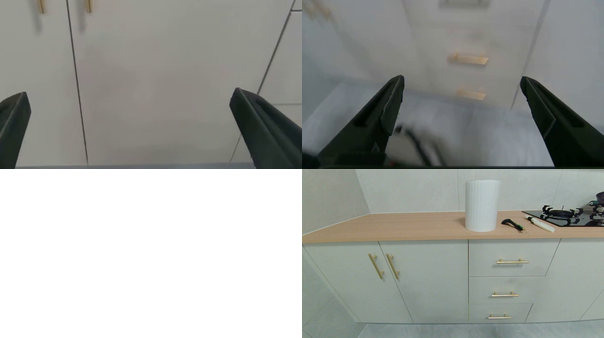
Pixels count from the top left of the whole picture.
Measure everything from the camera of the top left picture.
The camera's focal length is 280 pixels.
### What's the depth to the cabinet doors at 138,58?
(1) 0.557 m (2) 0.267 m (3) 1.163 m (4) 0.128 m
(1) 0.557 m

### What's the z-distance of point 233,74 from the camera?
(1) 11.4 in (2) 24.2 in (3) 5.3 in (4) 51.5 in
(2) 24.2 in

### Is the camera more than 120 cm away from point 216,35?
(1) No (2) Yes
(1) No

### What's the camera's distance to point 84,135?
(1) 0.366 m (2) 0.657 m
(2) 0.657 m

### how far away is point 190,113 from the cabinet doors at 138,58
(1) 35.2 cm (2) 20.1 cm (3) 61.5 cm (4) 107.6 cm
(2) 20.1 cm

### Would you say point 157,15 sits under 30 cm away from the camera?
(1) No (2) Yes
(1) No

